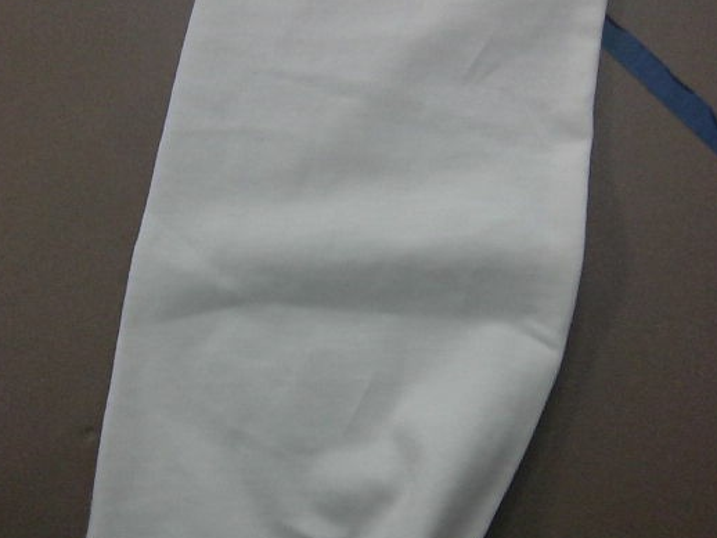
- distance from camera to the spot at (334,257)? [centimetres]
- 18.4cm
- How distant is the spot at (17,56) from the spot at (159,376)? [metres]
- 0.125m
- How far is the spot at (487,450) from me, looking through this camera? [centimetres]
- 15.8cm
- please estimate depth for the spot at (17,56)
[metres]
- 0.219m
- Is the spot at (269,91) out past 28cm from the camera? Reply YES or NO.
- NO
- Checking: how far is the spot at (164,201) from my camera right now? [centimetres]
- 19.5cm
